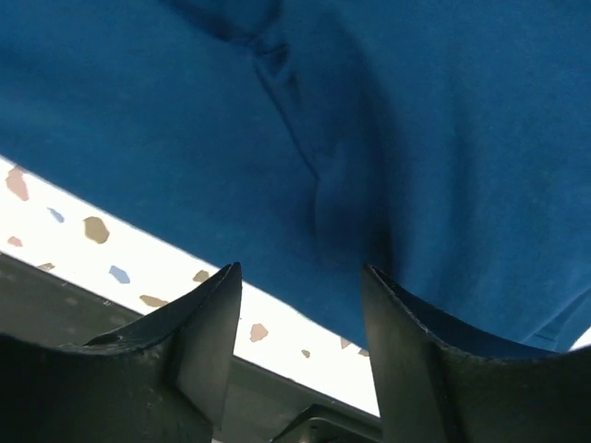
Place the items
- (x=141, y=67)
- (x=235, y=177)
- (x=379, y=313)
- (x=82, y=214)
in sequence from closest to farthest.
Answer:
(x=379, y=313)
(x=141, y=67)
(x=235, y=177)
(x=82, y=214)

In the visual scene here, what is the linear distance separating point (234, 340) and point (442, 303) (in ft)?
0.317

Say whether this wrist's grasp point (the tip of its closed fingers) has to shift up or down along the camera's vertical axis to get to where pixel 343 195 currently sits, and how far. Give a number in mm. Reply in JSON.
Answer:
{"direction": "up", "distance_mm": 32}

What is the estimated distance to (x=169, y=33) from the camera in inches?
4.95

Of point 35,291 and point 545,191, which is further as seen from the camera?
point 35,291

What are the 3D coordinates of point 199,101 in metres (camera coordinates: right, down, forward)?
(-0.040, -0.048, 0.139)

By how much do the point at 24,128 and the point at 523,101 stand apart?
0.192 meters

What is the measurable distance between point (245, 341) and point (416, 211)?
5.71 inches

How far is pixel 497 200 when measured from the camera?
138mm

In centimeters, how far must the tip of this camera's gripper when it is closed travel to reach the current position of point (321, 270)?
3.9

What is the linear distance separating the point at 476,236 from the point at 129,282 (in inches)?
7.25

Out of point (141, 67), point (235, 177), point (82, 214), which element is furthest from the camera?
point (82, 214)

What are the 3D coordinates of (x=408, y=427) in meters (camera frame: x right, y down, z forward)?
(0.023, 0.044, 0.080)

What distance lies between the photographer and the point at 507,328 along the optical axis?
0.158 m

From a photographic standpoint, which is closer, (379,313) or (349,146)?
(379,313)

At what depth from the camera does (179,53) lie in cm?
12.9

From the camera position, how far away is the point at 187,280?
20.5 centimetres

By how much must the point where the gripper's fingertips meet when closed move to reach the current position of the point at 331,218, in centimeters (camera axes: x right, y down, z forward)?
(1.4, -2.2, 1.5)

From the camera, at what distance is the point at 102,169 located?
0.159 meters

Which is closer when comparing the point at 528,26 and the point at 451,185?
the point at 528,26

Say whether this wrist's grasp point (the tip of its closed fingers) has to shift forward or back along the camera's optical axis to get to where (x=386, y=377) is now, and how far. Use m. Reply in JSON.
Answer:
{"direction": "back", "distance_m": 0.051}

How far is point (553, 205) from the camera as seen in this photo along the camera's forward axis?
0.452ft

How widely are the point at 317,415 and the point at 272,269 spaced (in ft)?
0.490

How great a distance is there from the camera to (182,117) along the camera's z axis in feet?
0.468

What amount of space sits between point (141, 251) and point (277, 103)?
0.113m

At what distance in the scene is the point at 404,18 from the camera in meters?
0.106

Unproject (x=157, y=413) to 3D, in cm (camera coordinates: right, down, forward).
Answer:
(-2.6, 3.3, 6.5)
